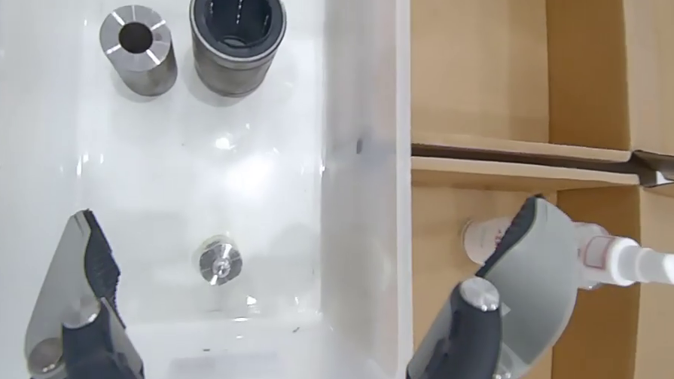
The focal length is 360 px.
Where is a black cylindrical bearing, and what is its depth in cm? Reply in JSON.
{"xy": [236, 15], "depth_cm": 21.2}
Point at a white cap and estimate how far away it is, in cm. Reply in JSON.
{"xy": [638, 264], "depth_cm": 17.3}
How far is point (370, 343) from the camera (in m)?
0.202
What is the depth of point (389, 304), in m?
0.186
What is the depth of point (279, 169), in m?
0.266
